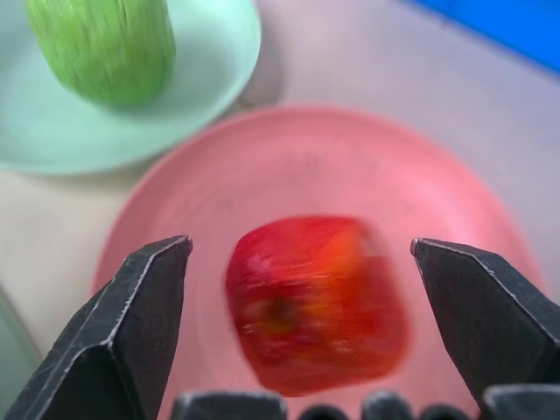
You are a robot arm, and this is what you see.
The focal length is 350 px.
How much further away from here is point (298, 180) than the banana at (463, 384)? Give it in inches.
Not in this picture.
Guess how far the red apple at (316, 301) is from the lens. Give it in inches.
3.8
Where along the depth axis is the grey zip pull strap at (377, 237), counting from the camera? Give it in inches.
Grey zip pull strap not visible.
